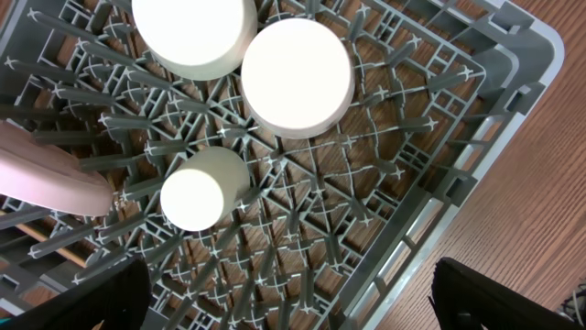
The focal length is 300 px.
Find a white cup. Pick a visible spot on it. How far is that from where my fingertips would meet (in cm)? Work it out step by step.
Where the fingertips would meet: pixel (289, 273), depth ≈ 9.5 cm
White cup: pixel (204, 187), depth ≈ 25.7 cm
Forward = object depth - fingertip depth = 25.7 - 9.5 = 16.2 cm
Right of the fingertips ≈ -7.4 cm
Down from the fingertips ≈ -1.4 cm
Total distance = √(forward² + right² + down²) = √(16.2² + (-7.4)² + (-1.4)²) = 17.9 cm
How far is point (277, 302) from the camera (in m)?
0.373
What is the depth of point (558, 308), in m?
0.365
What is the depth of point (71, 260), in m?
0.377
